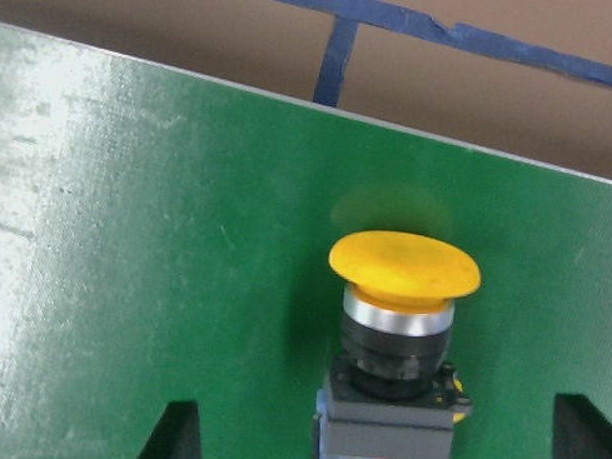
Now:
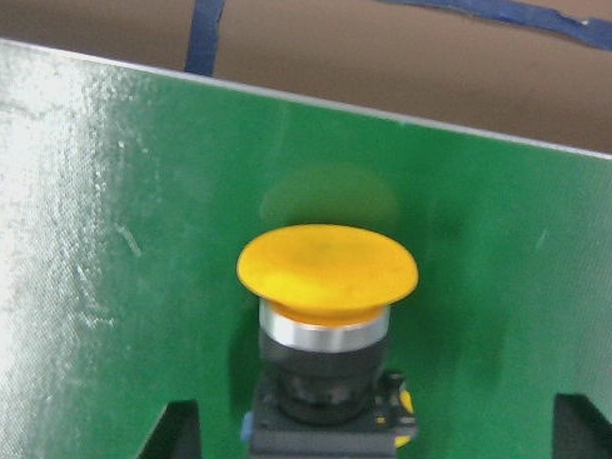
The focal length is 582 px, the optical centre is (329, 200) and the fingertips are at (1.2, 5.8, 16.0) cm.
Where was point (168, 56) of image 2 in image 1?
[298, 91]
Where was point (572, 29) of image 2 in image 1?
out of view
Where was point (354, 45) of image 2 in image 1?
[462, 93]
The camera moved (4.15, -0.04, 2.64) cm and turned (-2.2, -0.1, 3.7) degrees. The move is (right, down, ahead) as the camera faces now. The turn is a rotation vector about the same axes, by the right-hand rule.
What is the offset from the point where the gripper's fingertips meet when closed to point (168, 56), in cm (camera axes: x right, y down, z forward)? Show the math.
In image 1: (298, 91)
Lens distortion: small
Corrected for the turn = (298, 91) rotated by (2.2, 0.1, -3.7) degrees = (291, 70)
Disparity in x = 291 - 168 = 123 px
Pixels from centre = 291 - 329 = -38 px
Depth = (focal length * move right - pixels from centre * move ahead) / disparity = (582 * 4.15 - (-38) * 2.64) / 123 = (2415.3 - (-100.32)) / 123 = 2515.62 / 123 = 20.5 cm
Right of the camera = (x - centre x) * depth / focal length = (168 - 329) * 20.5 / 582 = -5.7 cm
Down from the camera = (y - centre y) * depth / focal length = (56 - 200) * 20.5 / 582 = -5.1 cm
Offset = (right, down, depth) - fingertips = (-5.7, -5.1, 20.5) - (1.2, 5.8, 16.0) = (-6.9, -10.9, 4.5) cm
Between the fingers? no
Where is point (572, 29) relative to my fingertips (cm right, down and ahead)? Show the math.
In image 1: out of view, so can't triangulate
Depth ≈ 20.5 cm
Right of the camera = (x - centre x) * depth / focal length = (572 - 329) * 20.5 / 582 = 8.6 cm
Down from the camera = (y - centre y) * depth / focal length = (29 - 200) * 20.5 / 582 = -6.0 cm
Offset = (right, down, depth) - fingertips = (8.6, -6.0, 20.5) - (1.2, 5.8, 16.0) = (7.4, -11.8, 4.5) cm
Between the fingers? no
